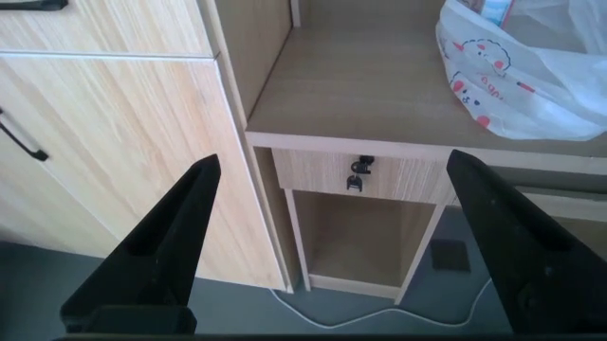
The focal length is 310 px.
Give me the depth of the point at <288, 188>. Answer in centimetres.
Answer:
55.5 cm.
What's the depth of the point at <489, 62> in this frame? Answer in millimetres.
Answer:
394 mm.
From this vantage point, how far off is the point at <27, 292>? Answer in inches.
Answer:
38.6 in.
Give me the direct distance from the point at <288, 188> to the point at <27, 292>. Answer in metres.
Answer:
1.014 m.
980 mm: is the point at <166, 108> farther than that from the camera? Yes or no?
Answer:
No.
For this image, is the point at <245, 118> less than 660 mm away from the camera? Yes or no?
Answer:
Yes.
